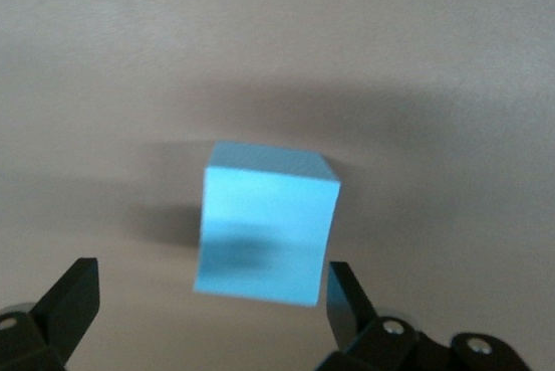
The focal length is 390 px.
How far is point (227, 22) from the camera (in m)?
0.21
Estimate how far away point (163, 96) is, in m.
0.22
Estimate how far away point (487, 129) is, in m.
0.22
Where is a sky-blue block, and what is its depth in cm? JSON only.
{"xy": [269, 195], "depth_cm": 16.2}
